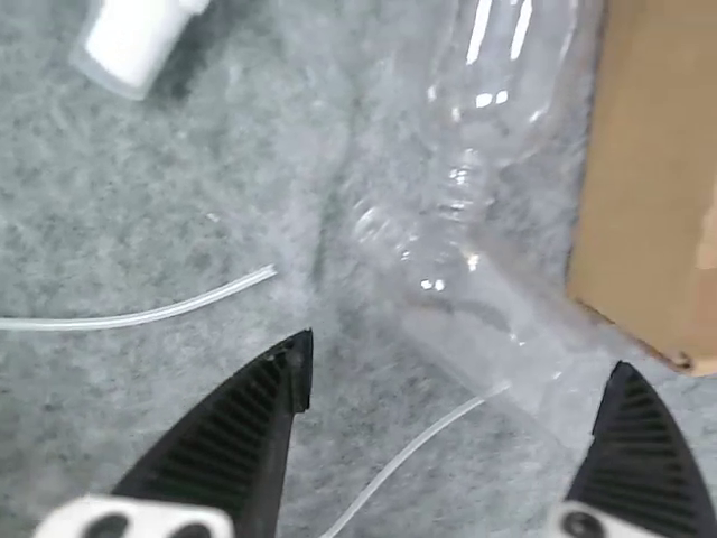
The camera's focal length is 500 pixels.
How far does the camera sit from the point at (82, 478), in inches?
6.8
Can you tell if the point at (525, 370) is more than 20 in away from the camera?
No.
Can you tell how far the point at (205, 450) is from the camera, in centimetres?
9.1
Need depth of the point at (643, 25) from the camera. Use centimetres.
14.0
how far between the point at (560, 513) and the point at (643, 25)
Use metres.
0.131
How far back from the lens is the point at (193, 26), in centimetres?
13.5
